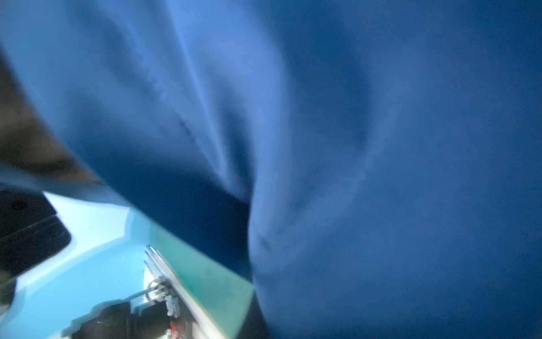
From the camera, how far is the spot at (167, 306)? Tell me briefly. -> It's about 36.3 centimetres away.
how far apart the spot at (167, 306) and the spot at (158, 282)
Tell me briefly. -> That's roughly 8.3 centimetres.
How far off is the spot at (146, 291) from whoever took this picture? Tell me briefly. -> Roughly 38.7 centimetres.
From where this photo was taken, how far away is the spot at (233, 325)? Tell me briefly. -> Somewhere near 24.3 centimetres.
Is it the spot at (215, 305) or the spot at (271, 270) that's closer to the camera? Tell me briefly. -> The spot at (271, 270), it seems.
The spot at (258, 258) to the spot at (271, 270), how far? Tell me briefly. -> It comes to 0.8 centimetres.
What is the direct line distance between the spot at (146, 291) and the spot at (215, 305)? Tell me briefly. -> Somewhere around 21.1 centimetres.
